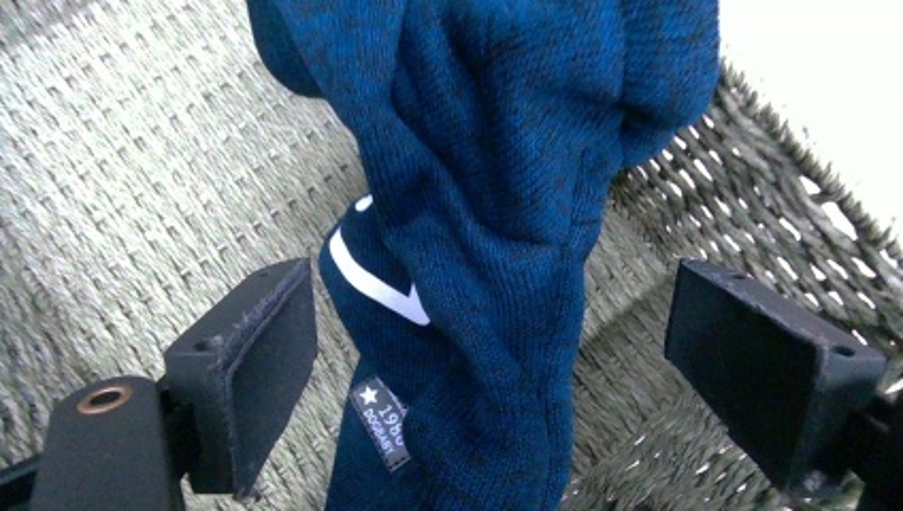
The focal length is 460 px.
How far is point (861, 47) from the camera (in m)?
0.250
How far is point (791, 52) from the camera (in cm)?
24.9
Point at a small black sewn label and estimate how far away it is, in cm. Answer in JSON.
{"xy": [380, 409], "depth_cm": 19.7}
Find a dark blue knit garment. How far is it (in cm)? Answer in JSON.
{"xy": [503, 99], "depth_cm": 10.6}
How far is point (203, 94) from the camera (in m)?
0.241
